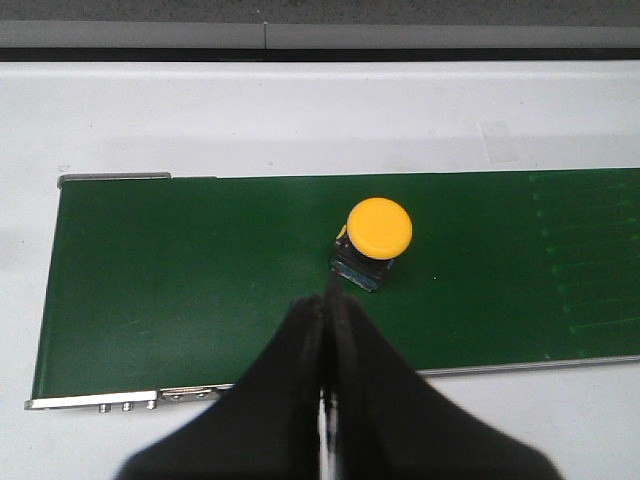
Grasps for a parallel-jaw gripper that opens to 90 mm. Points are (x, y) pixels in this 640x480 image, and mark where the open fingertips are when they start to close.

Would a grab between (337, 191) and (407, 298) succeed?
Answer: Yes

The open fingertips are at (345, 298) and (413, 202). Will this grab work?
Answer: Yes

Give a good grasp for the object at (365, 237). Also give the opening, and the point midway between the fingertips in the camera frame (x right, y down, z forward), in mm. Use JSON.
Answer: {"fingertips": [[329, 221], [413, 265]], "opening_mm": 62, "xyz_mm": [33, 17, 323]}

